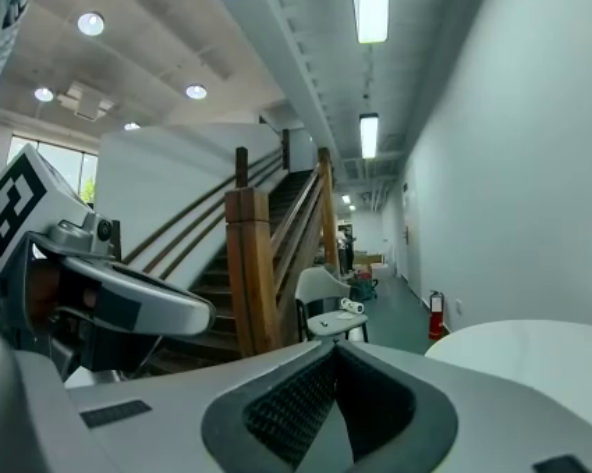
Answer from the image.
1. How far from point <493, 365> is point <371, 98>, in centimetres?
It comes to 257.0 cm.
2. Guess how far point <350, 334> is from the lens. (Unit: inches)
It's 79.3 in away.
